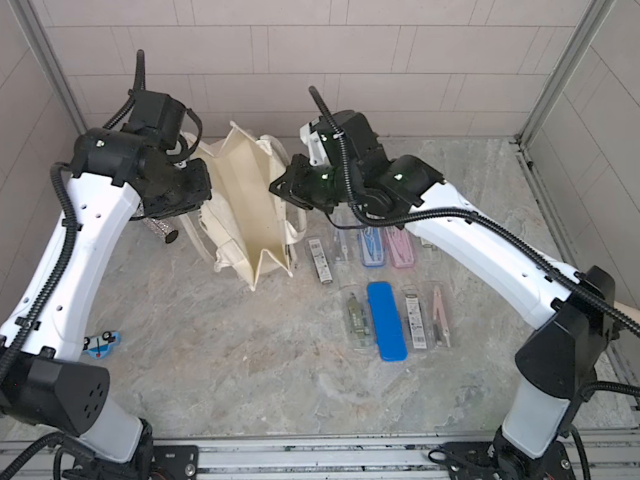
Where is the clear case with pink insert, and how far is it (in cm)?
(441, 328), 88.1 cm
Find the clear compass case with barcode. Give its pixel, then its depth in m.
(416, 306), 0.903 m
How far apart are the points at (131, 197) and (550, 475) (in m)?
0.764
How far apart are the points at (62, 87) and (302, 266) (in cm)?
69.8
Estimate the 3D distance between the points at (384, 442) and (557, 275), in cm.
47.8
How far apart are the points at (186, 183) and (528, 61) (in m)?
0.861
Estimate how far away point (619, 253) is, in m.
0.930
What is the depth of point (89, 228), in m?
0.453
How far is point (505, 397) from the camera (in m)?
0.810
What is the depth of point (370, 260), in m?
0.974
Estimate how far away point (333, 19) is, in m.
0.988
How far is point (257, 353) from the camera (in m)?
0.860
